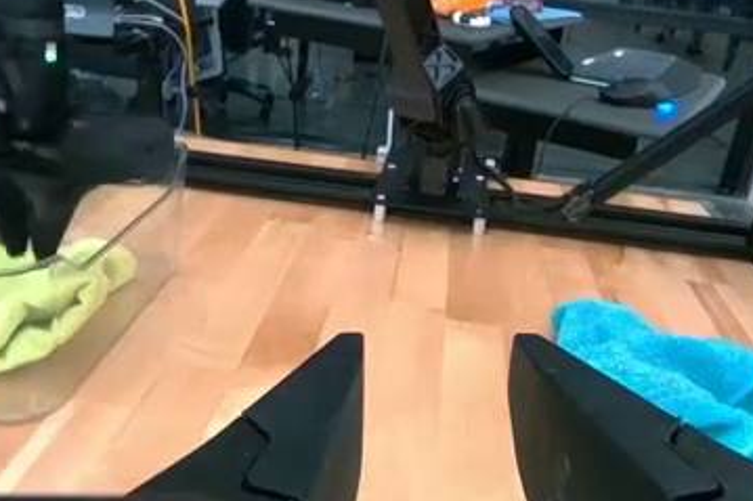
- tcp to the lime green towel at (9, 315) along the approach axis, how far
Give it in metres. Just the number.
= 0.244
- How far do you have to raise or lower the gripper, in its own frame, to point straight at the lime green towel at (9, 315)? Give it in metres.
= down by 0.107
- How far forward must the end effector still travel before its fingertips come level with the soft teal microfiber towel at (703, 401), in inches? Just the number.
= 9.8
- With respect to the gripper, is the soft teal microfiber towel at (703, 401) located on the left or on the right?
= right
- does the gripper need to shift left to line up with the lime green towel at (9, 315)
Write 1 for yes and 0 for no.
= 1
